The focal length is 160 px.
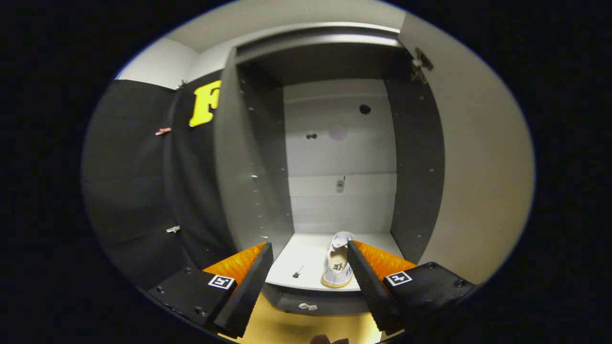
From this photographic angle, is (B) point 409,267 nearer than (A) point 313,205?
Yes

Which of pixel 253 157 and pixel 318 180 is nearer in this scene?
pixel 253 157

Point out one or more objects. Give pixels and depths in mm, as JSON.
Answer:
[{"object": "cabinet", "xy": [249, 157], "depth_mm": 260}]

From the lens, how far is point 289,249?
1.306ft

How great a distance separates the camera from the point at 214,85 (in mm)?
554

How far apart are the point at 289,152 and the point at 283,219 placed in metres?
0.233

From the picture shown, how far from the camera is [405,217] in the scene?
355 millimetres

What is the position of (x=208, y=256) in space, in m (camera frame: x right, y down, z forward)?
(-0.601, 0.536, 0.672)

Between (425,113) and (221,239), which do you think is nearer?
(425,113)

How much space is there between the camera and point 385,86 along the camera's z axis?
0.369 m

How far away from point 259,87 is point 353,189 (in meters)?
0.413

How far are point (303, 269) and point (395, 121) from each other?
20.13 inches

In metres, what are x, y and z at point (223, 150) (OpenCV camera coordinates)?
(-0.119, -0.043, 0.190)

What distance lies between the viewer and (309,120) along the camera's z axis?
44.7 cm

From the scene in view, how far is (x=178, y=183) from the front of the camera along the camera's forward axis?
62.2 centimetres

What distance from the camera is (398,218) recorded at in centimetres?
40.1

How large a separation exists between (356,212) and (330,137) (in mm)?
282

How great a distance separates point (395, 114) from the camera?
36.7 centimetres
